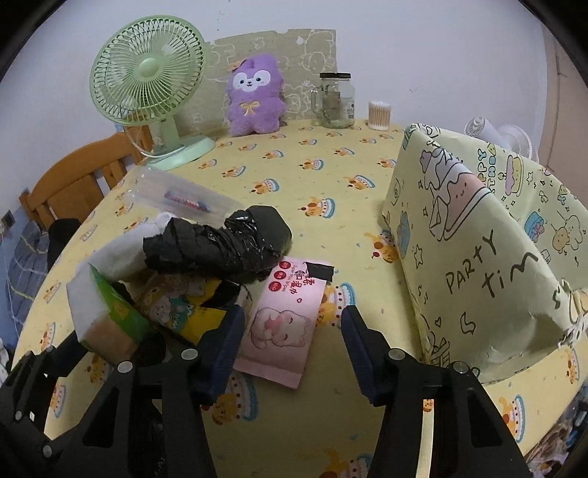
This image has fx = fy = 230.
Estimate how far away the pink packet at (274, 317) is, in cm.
14.3
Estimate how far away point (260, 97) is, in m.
0.42
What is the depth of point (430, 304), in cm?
10.3
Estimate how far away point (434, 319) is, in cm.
9.7
